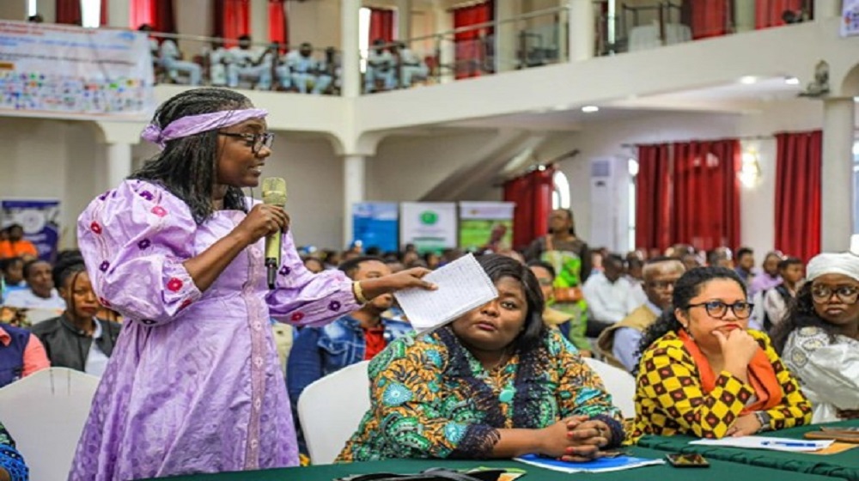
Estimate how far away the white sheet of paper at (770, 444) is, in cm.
325.0
